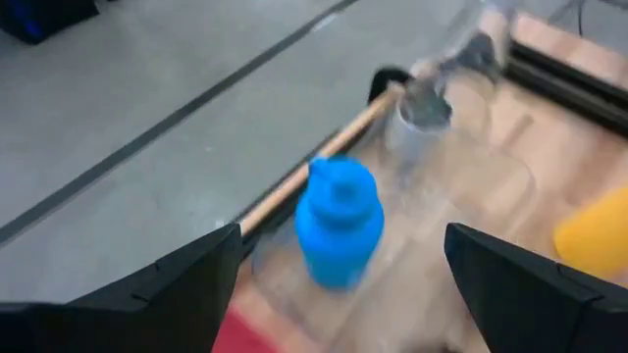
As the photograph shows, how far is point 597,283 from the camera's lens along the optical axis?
6.6cm

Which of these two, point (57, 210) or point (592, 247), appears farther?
point (57, 210)

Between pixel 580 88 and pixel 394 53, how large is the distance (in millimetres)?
1464

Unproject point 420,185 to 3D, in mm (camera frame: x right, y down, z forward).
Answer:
(138, 8, 421)

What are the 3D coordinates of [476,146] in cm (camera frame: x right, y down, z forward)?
(22.8, -4.7, 45.1)

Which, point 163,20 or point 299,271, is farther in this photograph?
point 163,20

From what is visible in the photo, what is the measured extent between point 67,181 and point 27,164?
10.11 inches

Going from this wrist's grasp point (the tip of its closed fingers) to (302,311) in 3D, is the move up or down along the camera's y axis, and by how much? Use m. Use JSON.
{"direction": "down", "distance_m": 0.126}

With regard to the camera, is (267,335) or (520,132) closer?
(267,335)

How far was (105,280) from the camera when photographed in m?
1.232

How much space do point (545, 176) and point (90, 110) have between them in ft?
6.564

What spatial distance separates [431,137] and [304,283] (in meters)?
0.230

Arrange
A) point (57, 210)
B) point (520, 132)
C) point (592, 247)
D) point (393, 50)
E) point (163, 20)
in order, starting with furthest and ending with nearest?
point (163, 20) > point (393, 50) > point (57, 210) > point (520, 132) > point (592, 247)

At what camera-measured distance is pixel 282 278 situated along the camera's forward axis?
1.199ft

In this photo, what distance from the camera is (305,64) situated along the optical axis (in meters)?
1.803

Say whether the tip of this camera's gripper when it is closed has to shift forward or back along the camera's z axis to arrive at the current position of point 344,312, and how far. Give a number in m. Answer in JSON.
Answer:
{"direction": "forward", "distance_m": 0.237}

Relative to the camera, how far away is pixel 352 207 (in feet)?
0.684

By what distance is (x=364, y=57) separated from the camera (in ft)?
5.953

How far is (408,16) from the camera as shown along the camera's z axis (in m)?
1.998

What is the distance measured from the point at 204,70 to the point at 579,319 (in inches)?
78.24

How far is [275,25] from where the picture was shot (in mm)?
2001

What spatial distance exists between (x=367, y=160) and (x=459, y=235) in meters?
0.347

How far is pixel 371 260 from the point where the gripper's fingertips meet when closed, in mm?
280

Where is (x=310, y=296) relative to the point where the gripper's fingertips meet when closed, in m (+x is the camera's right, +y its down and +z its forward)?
(-0.017, 0.112, 0.246)

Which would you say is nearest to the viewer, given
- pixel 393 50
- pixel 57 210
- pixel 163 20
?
pixel 57 210

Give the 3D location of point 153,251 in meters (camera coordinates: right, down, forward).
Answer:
(-0.662, 0.293, 1.284)

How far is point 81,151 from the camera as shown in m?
1.546
